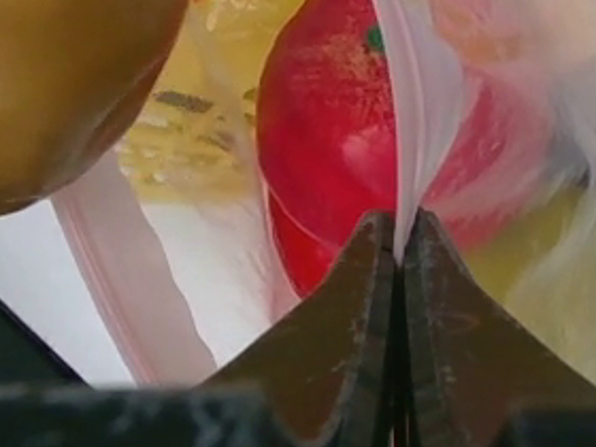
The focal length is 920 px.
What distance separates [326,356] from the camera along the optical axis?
88 mm

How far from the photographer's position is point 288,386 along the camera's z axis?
0.082m

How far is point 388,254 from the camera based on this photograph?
0.122 metres

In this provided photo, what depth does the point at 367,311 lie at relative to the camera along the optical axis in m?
0.100

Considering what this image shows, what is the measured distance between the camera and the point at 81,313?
56.7 centimetres

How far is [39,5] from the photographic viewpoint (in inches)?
4.10

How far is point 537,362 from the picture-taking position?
0.085m
